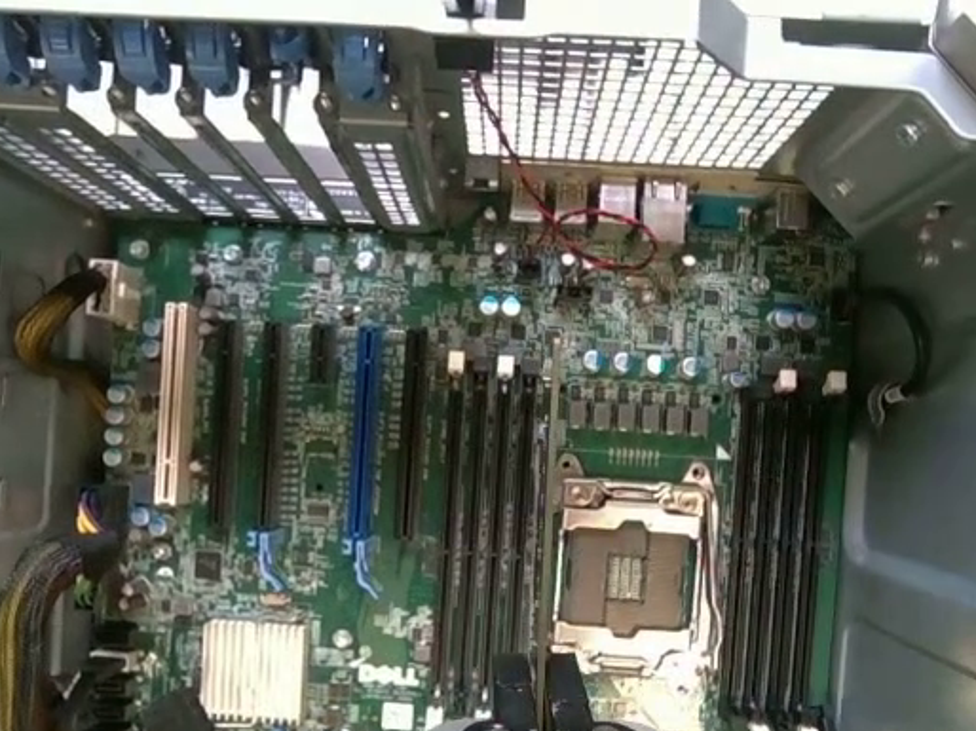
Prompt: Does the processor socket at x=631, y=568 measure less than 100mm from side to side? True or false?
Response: True.

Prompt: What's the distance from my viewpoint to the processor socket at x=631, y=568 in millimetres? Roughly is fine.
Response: ~321mm.

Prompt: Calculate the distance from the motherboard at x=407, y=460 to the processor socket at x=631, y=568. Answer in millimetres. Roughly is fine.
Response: ~106mm.

